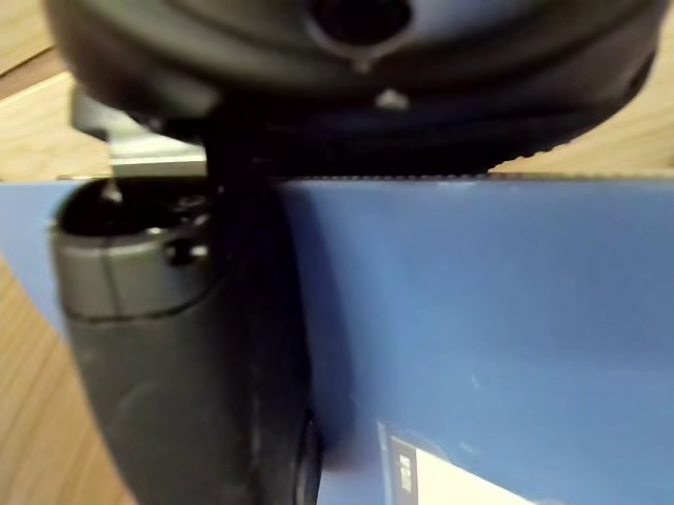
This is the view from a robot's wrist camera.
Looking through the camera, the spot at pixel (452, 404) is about 2.9 in away.
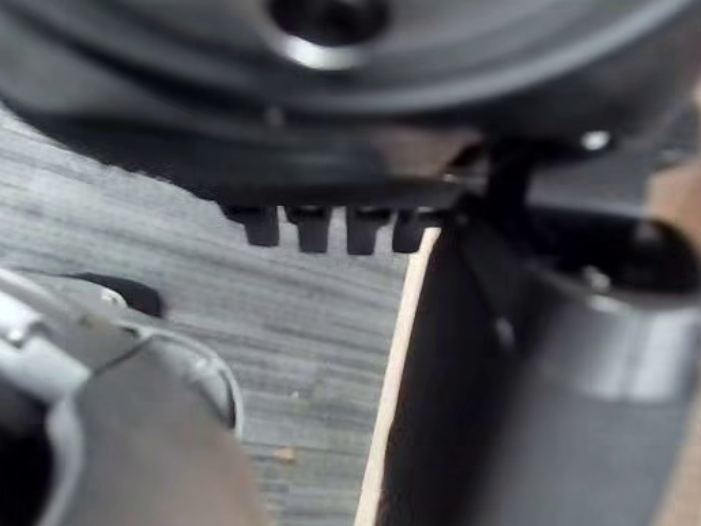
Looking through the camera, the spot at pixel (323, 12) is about 1.7 in away.
